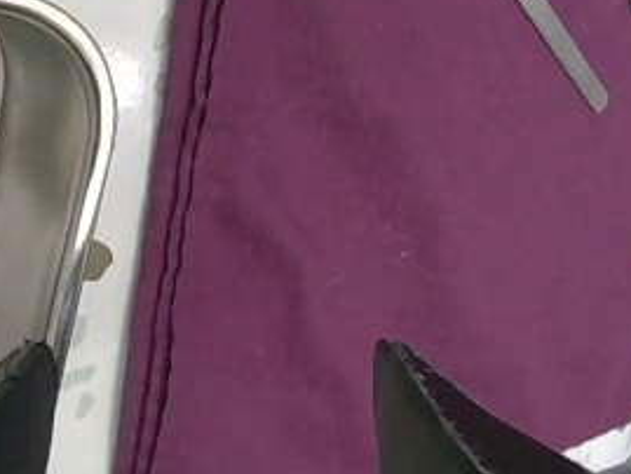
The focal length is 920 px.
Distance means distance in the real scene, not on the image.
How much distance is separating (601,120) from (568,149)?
0.02m

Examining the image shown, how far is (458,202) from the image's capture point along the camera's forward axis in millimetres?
348

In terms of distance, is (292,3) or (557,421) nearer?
(292,3)

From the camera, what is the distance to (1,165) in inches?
8.81

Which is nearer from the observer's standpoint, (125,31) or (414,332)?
(125,31)

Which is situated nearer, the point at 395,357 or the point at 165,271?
the point at 395,357

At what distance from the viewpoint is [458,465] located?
0.09 m

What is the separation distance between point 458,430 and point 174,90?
0.540 feet

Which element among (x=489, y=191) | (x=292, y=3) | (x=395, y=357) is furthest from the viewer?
(x=489, y=191)

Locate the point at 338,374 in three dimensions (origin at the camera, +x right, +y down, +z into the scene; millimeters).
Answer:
(8, 51, 348)

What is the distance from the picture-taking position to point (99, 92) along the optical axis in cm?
18.9

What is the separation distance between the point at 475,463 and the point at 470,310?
295 millimetres

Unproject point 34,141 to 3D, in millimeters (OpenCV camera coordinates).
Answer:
(-66, -22, 211)

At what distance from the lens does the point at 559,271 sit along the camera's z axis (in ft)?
1.37

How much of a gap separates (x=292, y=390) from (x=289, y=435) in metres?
0.02

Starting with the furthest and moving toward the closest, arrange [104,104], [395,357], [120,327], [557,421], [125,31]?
[557,421] > [120,327] > [125,31] > [104,104] > [395,357]

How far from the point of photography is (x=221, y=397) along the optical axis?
31.2cm

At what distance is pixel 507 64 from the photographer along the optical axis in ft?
1.09

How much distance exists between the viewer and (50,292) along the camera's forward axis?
204 mm

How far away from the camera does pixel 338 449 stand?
37.1 centimetres

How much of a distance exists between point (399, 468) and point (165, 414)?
18.2cm

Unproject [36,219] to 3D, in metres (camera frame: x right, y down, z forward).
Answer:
(-0.066, -0.004, 0.211)

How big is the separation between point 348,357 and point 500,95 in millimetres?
112
